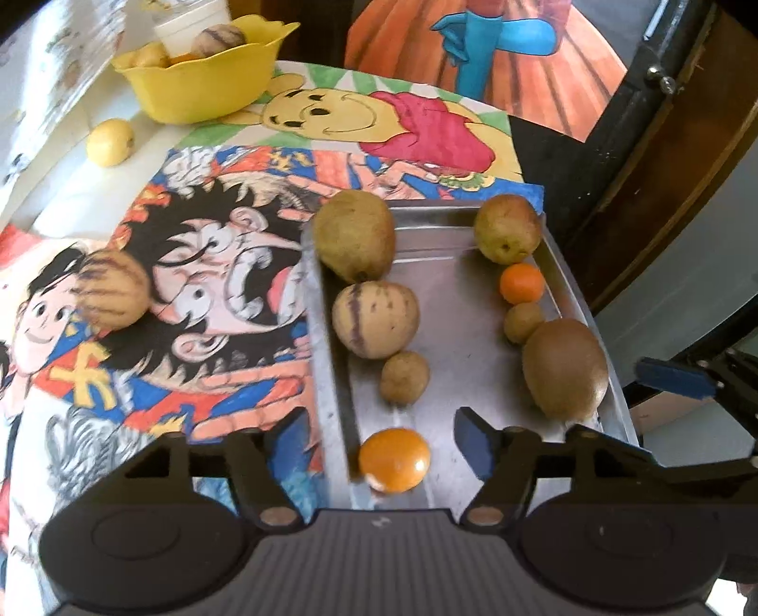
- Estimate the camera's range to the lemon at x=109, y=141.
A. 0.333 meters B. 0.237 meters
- B.
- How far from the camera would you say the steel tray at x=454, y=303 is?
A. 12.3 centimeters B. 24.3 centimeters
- B.
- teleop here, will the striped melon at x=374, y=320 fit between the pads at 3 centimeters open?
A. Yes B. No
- B.
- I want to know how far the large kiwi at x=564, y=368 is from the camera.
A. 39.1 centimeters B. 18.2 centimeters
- B.
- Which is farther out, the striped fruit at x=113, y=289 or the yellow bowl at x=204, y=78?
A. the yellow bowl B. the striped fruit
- A.
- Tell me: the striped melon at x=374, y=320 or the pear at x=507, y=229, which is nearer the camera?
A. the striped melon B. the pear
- A.
